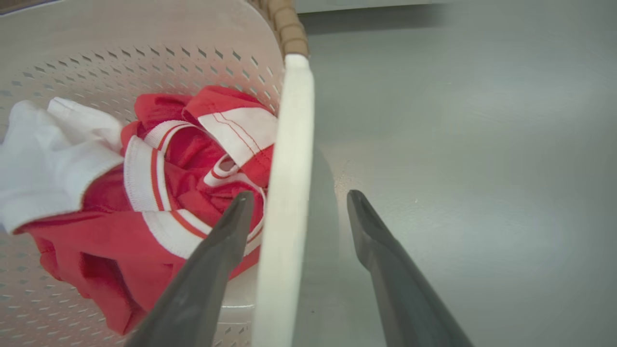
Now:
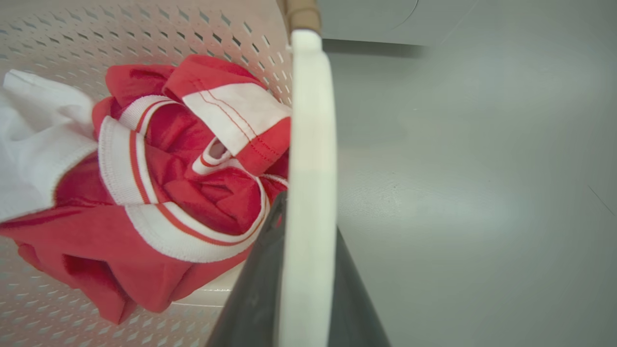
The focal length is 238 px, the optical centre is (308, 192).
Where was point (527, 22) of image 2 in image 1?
[508, 13]
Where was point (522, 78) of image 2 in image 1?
[517, 73]
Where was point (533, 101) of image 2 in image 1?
[538, 97]
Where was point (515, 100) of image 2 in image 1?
[516, 99]
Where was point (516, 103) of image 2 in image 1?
[518, 102]
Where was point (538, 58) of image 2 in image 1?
[530, 49]
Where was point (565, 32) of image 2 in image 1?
[554, 18]
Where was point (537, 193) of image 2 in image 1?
[574, 210]
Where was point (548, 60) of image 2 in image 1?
[543, 50]
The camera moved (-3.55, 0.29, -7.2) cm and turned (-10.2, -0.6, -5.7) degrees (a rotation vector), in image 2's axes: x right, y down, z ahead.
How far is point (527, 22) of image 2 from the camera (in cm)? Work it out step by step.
Same point in image 1: (508, 13)
Lens distortion: too large to triangulate
Depth ≈ 26.3 cm
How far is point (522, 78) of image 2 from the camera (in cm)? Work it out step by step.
Same point in image 1: (517, 73)
Lens distortion: too large to triangulate
Depth ≈ 26.4 cm
